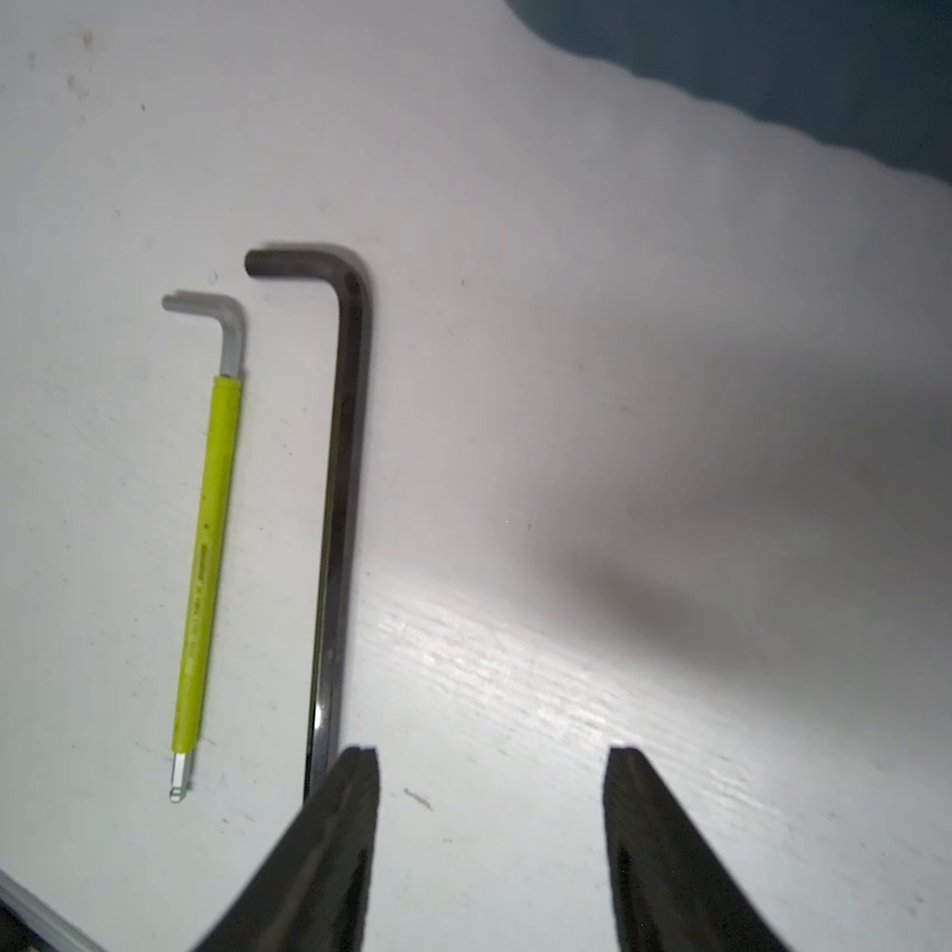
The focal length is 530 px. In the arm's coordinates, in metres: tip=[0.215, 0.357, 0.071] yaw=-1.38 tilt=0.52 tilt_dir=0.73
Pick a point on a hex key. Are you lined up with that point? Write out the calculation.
Hex key: at (320, 262)
Going straight down, the gripper lands at: (539, 656)
Offset right in the image ≈ -0.068 m
Offset up in the image ≈ 0.110 m
Image right, in the arm's axes = (cos(yaw), sin(yaw)) = (cos(-1.38), sin(-1.38)) = (0.190, -0.982)
Image up, in the arm's axes = (-sin(yaw), cos(yaw)) = (0.982, 0.190)
Move = offset right · image right + offset up · image up = -0.068 · (0.190, -0.982) + 0.110 · (0.982, 0.190) = (0.095, 0.088) m
Target = tip + move = (0.215, 0.357) + (0.095, 0.088) = (0.310, 0.445) m
Length of the move = √(0.095² + 0.088²) = 0.129 m
Lined up (within 0.02 m)? 0.129 ≥ 0.02, so no
